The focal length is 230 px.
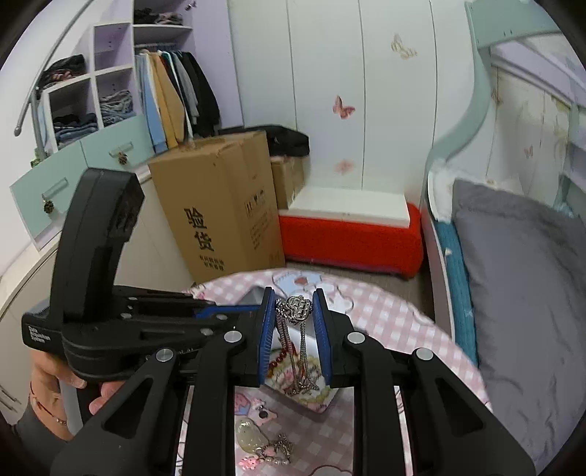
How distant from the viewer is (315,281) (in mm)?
339

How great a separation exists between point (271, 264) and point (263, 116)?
2.854ft

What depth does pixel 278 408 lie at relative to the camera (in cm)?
19.4

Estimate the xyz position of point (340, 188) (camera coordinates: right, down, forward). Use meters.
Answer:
(0.298, -0.310, 1.345)

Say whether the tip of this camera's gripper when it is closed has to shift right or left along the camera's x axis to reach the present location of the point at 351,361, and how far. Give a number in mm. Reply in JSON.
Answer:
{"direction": "right", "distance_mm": 20}

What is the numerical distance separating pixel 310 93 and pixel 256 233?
82.1cm

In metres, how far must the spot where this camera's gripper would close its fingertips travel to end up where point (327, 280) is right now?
0.21

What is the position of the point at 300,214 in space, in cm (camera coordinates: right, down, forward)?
(4.6, -12.6, 117.6)

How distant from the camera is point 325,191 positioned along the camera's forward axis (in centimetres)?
131.5

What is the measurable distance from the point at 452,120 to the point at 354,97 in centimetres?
55.4

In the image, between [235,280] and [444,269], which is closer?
[235,280]

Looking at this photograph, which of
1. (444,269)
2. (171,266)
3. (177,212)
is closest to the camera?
(444,269)

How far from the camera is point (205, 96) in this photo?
1.03 meters

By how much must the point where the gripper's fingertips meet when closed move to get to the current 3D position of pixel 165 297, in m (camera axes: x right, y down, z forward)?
(-0.097, 0.009, 0.021)

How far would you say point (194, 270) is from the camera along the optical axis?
3.747 feet

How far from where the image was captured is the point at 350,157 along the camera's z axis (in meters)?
1.21

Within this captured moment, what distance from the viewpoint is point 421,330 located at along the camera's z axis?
0.809ft

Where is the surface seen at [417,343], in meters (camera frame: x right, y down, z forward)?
(0.159, 0.132, 0.233)

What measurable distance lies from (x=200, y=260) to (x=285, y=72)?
43.92 inches

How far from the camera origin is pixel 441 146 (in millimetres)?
950

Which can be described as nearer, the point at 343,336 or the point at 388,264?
the point at 343,336

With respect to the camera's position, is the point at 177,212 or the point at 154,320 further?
the point at 177,212

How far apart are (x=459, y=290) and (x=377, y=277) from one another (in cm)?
63.4

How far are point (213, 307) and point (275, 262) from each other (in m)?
1.02

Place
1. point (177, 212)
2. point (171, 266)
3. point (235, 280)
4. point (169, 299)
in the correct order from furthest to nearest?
point (171, 266) → point (177, 212) → point (235, 280) → point (169, 299)

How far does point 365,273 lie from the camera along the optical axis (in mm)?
1251

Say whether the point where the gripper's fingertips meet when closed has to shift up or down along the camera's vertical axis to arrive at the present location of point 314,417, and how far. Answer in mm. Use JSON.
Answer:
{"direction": "down", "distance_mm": 150}
